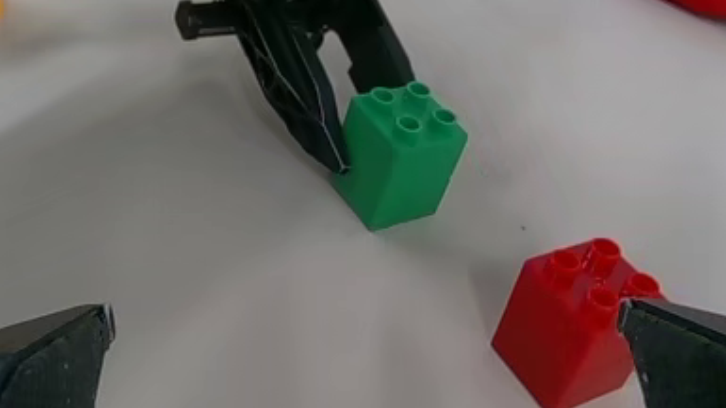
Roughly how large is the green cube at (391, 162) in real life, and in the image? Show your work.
Physical size ≈ 5.3 cm
Edges: (364, 224), (425, 86)
Size in the image = sqrt((425 - 364)^2 + (224 - 86)^2) = 151 px
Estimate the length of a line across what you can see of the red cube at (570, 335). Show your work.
Physical size ≈ 5.1 cm
Edges: (541, 407), (609, 240)
Size in the image = sqrt((609 - 541)^2 + (407 - 240)^2) = 180 px
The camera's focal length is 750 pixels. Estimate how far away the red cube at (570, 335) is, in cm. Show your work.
Depth = focal length * physical size / size in the image = 750 * 5.1 / 180 = 21.2 cm
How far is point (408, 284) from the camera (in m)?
0.253
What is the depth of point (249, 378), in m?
0.215
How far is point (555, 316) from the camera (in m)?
0.201
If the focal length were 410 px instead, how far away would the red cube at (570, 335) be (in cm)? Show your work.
Depth = focal length * physical size / size in the image = 410 * 5.1 / 180 = 11.6 cm
